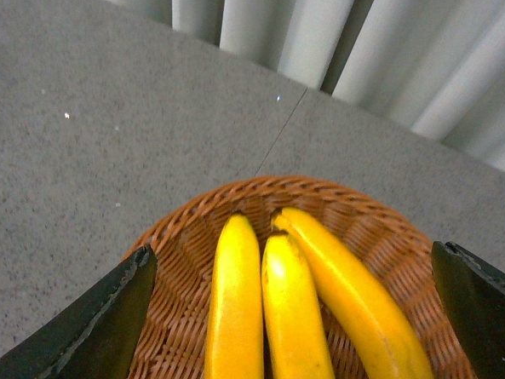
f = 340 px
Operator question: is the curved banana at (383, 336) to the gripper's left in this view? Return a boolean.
false
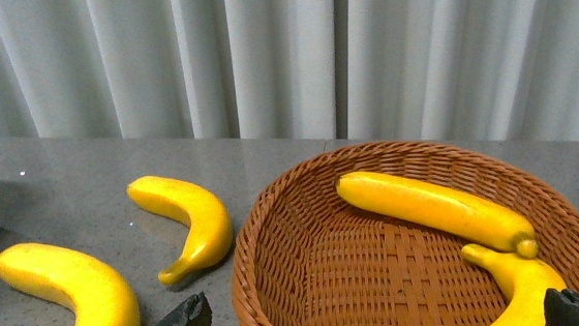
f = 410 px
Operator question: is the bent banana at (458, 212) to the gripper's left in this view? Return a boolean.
false
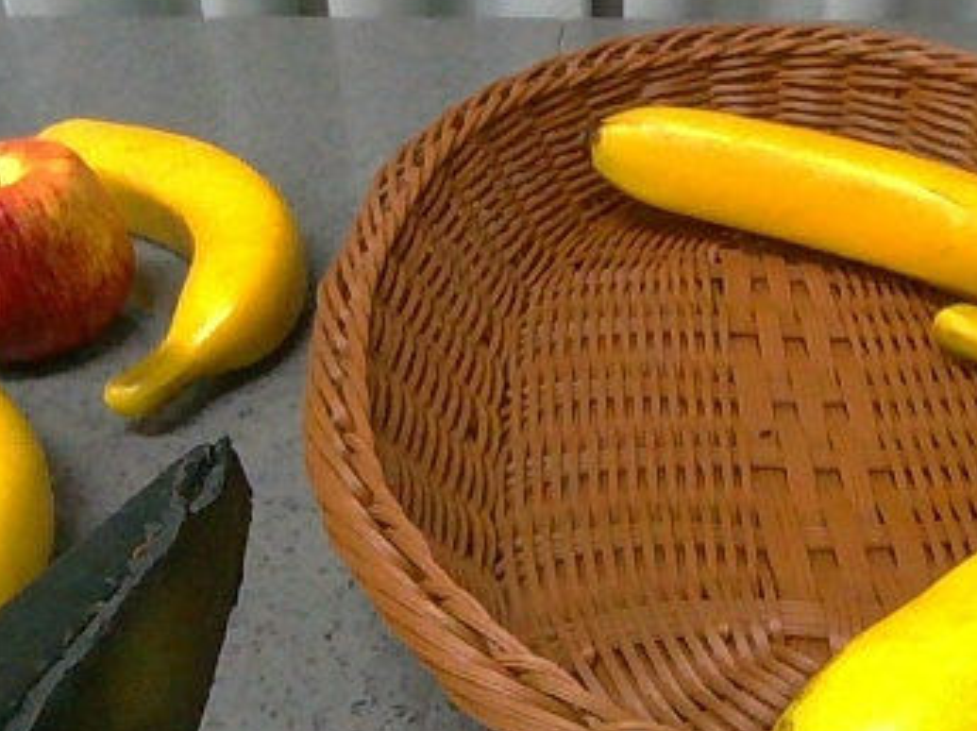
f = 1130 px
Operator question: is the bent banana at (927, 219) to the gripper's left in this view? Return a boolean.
false
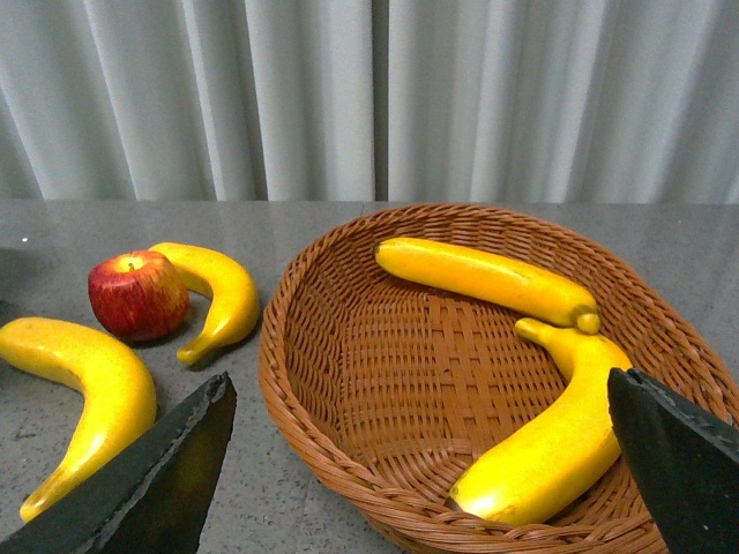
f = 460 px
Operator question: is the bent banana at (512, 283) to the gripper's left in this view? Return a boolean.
false
